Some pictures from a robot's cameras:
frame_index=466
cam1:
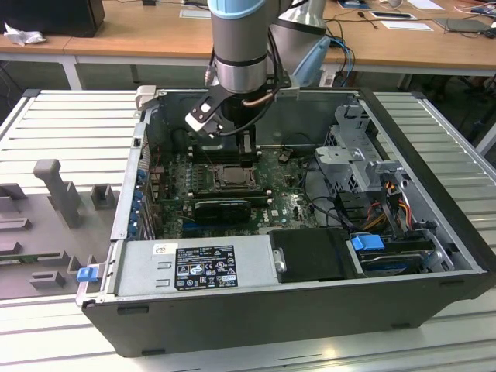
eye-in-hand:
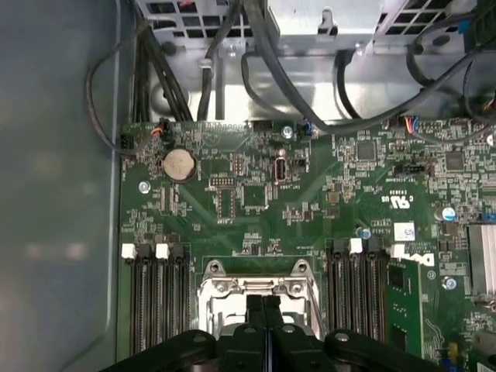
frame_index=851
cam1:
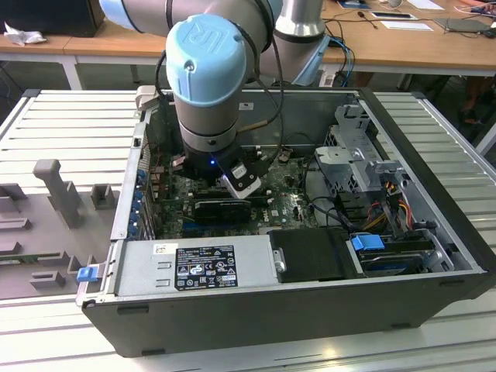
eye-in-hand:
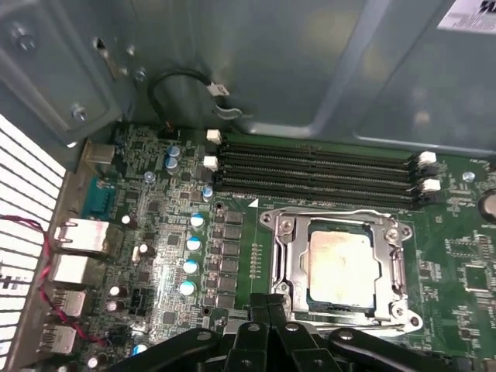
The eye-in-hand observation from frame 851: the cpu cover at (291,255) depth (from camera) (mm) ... 191
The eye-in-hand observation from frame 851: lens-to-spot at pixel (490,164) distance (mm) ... 228
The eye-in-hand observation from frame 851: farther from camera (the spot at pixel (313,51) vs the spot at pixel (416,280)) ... spot at pixel (416,280)
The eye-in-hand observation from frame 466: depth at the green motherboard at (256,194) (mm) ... 201
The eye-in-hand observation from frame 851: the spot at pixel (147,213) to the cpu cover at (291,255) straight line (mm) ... 96
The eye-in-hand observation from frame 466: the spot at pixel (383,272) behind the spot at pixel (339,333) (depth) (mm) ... 81
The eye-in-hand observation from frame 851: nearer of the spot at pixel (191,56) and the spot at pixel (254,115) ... spot at pixel (191,56)
